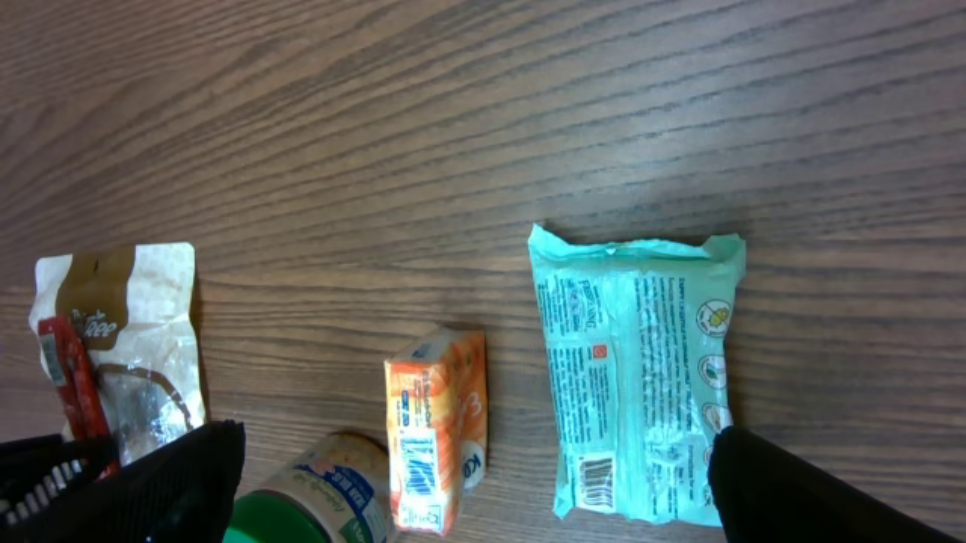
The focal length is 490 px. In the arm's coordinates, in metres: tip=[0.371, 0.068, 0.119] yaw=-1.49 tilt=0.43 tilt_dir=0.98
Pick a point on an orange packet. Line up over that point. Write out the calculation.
Orange packet: at (438, 368)
Spot straight below the gripper: (568, 319)
Gap right in the picture ≈ -0.046 m
Gap up in the picture ≈ -0.018 m
Picture right, in the arm's axes = (cos(yaw), sin(yaw)) = (cos(-1.49), sin(-1.49)) = (0.081, -0.997)
Picture up, in the arm's axes = (-sin(yaw), cos(yaw)) = (0.997, 0.081)
Move = gap right × picture right + gap up × picture up = -0.046 × (0.081, -0.997) + (-0.018) × (0.997, 0.081) = (-0.022, 0.044) m
New position = tip + move = (0.371, 0.068) + (-0.022, 0.044) = (0.349, 0.112) m
Distance to move = √((-0.022)² + 0.044²) = 0.049 m
Lined up before moving (within 0.02 m)? 0.049 ≥ 0.02, so no
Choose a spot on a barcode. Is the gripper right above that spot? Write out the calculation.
Barcode: at (417, 447)
Spot straight below the gripper: (568, 319)
Gap right in the picture ≈ -0.053 m
Gap up in the picture ≈ -0.051 m
Picture right, in the arm's axes = (cos(yaw), sin(yaw)) = (cos(-1.49), sin(-1.49)) = (0.081, -0.997)
Picture up, in the arm's axes = (-sin(yaw), cos(yaw)) = (0.997, 0.081)
Move = gap right × picture right + gap up × picture up = -0.053 × (0.081, -0.997) + (-0.051) × (0.997, 0.081) = (-0.055, 0.049) m
New position = tip + move = (0.371, 0.068) + (-0.055, 0.049) = (0.316, 0.117) m
Distance to move = √((-0.055)² + 0.049²) = 0.074 m
Lined up (within 0.02 m)? 0.074 ≥ 0.02, so no
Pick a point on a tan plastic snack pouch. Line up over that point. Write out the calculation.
Tan plastic snack pouch: at (118, 291)
Spot straight below the gripper: (568, 319)
Gap right in the picture ≈ -0.277 m
Gap up in the picture ≈ -0.015 m, after correcting for the viewing angle (in raw pixels, the point is above the landing spot)
Picture right, in the arm's axes = (cos(yaw), sin(yaw)) = (cos(-1.49), sin(-1.49)) = (0.081, -0.997)
Picture up, in the arm's axes = (-sin(yaw), cos(yaw)) = (0.997, 0.081)
Move = gap right × picture right + gap up × picture up = -0.277 × (0.081, -0.997) + (-0.015) × (0.997, 0.081) = (-0.037, 0.275) m
New position = tip + move = (0.371, 0.068) + (-0.037, 0.275) = (0.334, 0.343) m
Distance to move = √((-0.037)² + 0.275²) = 0.277 m
Lined up before moving (within 0.02 m)? 0.277 ≥ 0.02, so no
